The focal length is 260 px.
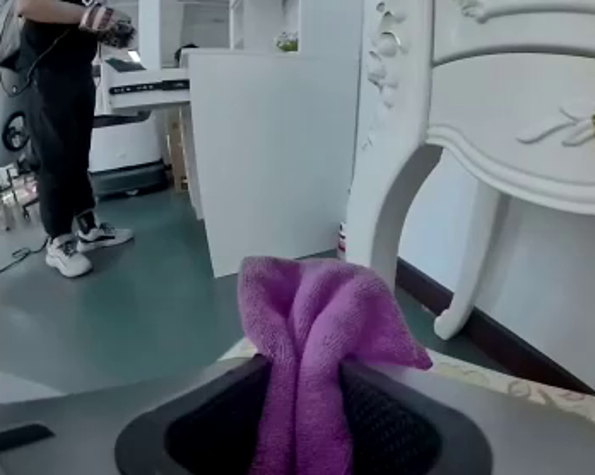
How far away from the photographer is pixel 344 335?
0.106 meters

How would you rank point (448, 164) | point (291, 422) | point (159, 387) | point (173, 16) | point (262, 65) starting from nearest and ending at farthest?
point (159, 387)
point (291, 422)
point (448, 164)
point (262, 65)
point (173, 16)

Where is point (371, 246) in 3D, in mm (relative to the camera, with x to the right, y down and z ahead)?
(92, 12, 311)

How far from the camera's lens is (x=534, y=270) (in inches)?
18.10

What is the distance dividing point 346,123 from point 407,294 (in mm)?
651

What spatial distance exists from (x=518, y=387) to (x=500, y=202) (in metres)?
0.471

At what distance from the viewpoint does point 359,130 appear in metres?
0.905

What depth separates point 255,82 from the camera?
28.10 inches

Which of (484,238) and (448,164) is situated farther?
(448,164)

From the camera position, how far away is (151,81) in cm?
61.4

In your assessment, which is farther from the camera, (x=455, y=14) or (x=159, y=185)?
(x=159, y=185)

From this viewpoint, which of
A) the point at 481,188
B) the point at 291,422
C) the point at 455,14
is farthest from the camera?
the point at 481,188

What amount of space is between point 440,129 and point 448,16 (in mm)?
99

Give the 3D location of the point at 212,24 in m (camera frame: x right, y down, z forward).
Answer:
(-1.299, -3.214, 3.133)

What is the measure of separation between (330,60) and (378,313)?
0.909 meters

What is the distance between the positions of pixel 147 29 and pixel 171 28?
1198 mm

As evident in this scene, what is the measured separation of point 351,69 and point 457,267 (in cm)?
74.5

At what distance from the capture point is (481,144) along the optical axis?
0.525ft

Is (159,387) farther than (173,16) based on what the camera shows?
No

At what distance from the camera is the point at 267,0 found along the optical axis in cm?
112.3

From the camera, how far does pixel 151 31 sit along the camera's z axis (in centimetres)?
211.2

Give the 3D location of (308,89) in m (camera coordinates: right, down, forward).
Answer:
(0.036, -0.490, 0.782)

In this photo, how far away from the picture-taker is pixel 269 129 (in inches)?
31.14
